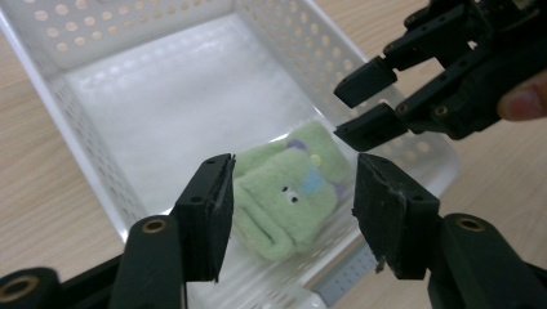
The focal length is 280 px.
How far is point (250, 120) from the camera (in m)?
0.278
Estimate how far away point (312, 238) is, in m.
0.208
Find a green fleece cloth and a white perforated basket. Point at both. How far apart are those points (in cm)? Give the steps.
Green fleece cloth: pixel (293, 170), depth ≈ 20.8 cm
White perforated basket: pixel (177, 80), depth ≈ 27.9 cm
Gap across the image ≈ 14.0 cm
Depth gap = 27.9 - 20.8 = 7.1 cm
Straight-line distance = √(gap across the image² + depth gap²) = √(14.0² + 7.1²) = 15.7 cm
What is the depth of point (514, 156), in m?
0.323
